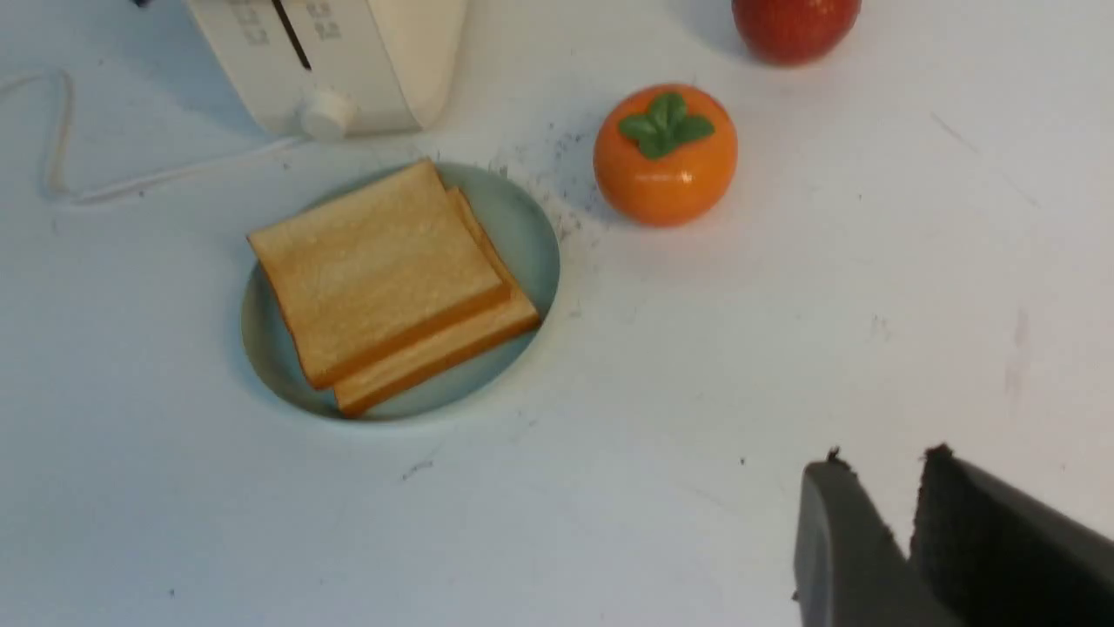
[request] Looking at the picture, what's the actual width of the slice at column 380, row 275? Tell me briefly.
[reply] About 10.9 centimeters across.
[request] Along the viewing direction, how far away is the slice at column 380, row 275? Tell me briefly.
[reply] Approximately 43.6 centimeters.
